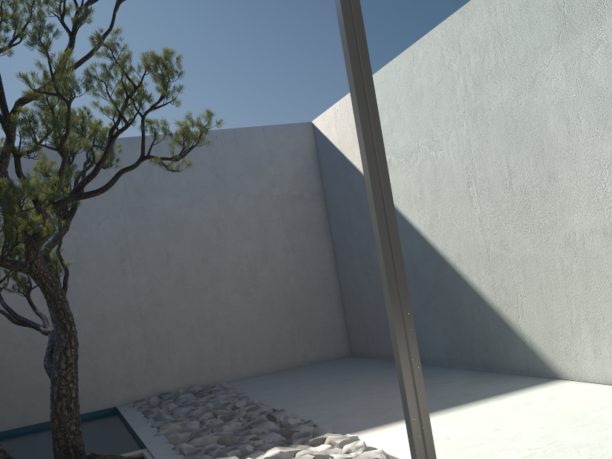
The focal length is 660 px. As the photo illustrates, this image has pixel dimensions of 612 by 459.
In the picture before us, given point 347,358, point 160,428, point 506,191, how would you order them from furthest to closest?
point 347,358 → point 160,428 → point 506,191

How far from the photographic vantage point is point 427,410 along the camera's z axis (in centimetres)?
124

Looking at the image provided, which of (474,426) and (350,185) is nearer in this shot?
(474,426)

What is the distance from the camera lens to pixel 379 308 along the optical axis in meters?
6.78

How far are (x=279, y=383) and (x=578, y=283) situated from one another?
5156 mm

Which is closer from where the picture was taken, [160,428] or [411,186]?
[411,186]

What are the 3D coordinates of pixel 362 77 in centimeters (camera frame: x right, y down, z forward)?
(11, -29, 129)

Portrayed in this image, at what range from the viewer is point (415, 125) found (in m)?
1.33

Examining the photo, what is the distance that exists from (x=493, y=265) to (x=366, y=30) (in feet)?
1.73

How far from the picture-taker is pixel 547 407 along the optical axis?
4.46 feet

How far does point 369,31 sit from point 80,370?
235 inches

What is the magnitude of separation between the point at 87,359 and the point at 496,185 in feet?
19.4

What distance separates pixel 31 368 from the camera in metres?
6.31

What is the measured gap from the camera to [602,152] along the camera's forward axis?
150cm

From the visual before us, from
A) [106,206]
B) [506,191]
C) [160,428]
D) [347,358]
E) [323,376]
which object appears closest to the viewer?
[506,191]

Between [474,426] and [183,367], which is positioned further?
[183,367]

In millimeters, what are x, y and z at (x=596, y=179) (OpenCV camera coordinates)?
(634, -108, 1479)

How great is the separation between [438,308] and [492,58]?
538mm

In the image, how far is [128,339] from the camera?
6680 millimetres

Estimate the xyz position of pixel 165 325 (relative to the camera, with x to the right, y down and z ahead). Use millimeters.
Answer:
(-1489, 1014, 6841)

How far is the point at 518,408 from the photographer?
1.33 m

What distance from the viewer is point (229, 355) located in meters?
7.05

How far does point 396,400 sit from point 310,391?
1.13m
